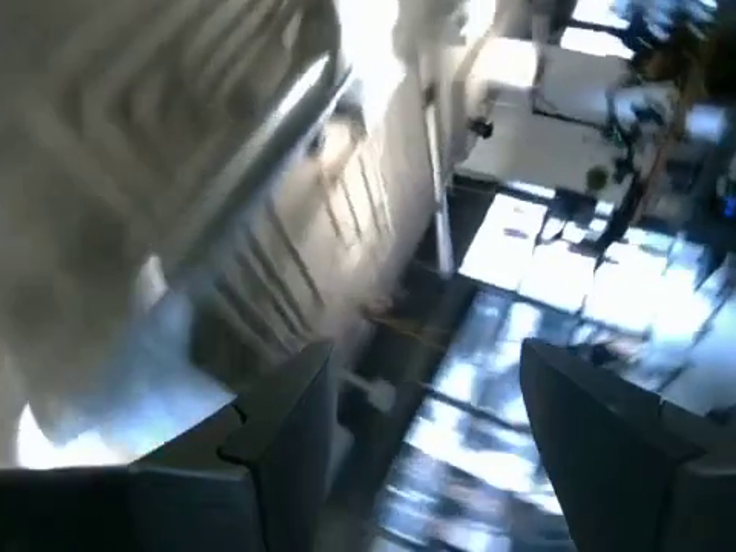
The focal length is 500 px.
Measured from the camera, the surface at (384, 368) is 367 cm away.
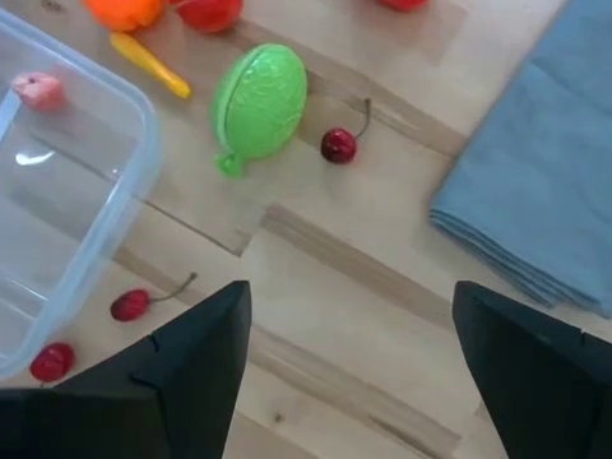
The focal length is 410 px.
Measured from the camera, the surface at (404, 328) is 27 cm away.
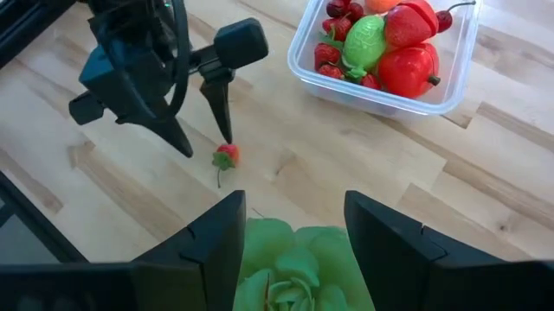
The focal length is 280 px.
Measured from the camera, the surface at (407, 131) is 32 cm away.
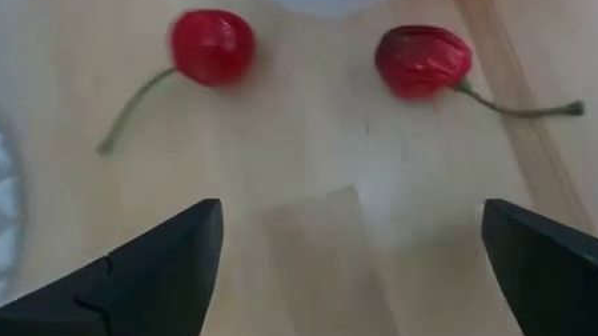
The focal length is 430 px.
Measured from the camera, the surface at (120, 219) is 14 cm away.
